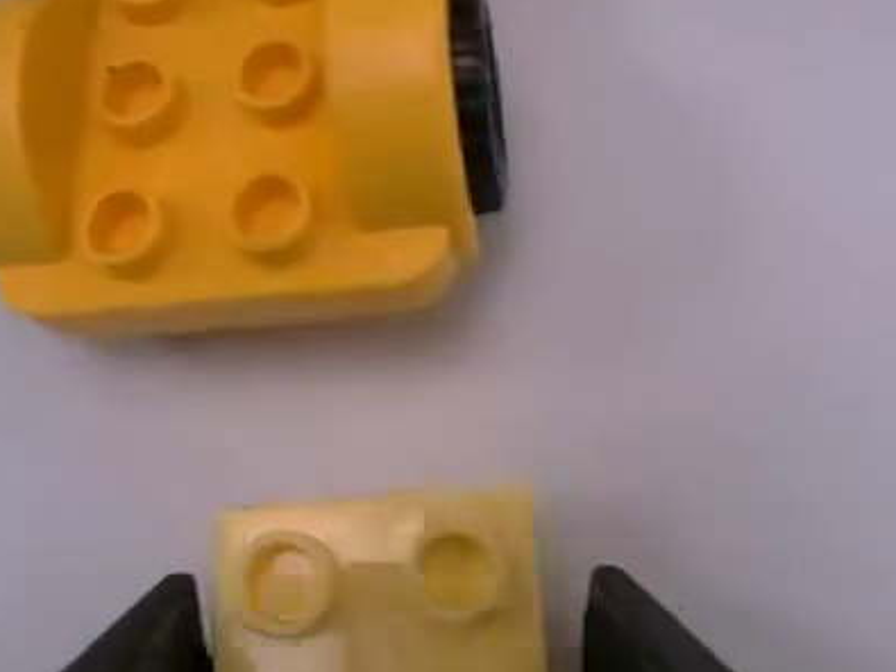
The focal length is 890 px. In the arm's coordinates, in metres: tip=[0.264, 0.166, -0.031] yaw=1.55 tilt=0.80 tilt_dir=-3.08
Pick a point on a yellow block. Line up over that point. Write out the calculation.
Yellow block: at (198, 135)
Going straight down, the gripper lands at: (397, 620)
Error right in the image ≈ -0.022 m
Error up in the image ≈ 0.053 m
Image right, in the arm's axes = (cos(yaw), sin(yaw)) = (cos(1.55), sin(1.55)) = (0.021, 1.000)
Image up, in the arm's axes = (-sin(yaw), cos(yaw)) = (-1.000, 0.021)
Move = error right × image right + error up × image up = -0.022 × (0.021, 1.000) + 0.053 × (-1.000, 0.021) = (-0.053, -0.021) m
Goal = tip + move = (0.264, 0.166) + (-0.053, -0.021) = (0.211, 0.145) m
Length of the move = √((-0.053)² + (-0.021)²) = 0.057 m
Lined up to begin with (within 0.02 m)? 0.057 ≥ 0.02, so no
